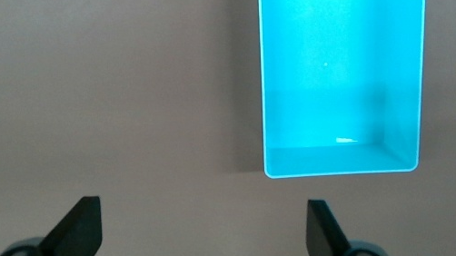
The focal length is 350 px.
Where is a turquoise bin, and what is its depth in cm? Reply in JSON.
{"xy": [340, 68], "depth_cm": 61.6}
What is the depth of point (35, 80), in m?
0.624
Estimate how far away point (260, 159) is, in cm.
64.7
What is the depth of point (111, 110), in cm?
63.3
